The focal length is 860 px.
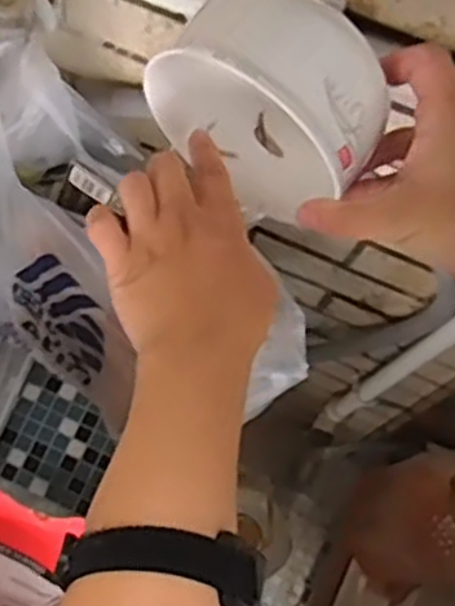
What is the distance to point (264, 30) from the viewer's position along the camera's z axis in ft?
1.427

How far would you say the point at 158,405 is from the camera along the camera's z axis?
1.329ft

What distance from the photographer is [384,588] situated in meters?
1.167

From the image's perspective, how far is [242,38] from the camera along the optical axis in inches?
17.10

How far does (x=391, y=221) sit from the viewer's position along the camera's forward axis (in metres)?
0.454

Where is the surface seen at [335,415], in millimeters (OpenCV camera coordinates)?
(147, 161, 1233)

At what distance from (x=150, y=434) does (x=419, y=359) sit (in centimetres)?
68.6

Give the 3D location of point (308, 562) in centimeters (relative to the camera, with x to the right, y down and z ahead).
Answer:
(12.6, 41.3, 136.2)

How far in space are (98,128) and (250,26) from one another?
29.8 cm

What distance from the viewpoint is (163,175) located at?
0.476 metres

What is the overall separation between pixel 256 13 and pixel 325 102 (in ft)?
0.175

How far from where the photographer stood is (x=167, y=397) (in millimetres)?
409

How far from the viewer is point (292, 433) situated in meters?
1.451

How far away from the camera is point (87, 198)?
776 millimetres

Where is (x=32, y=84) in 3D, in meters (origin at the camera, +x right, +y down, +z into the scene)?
(-0.138, -0.152, 0.612)
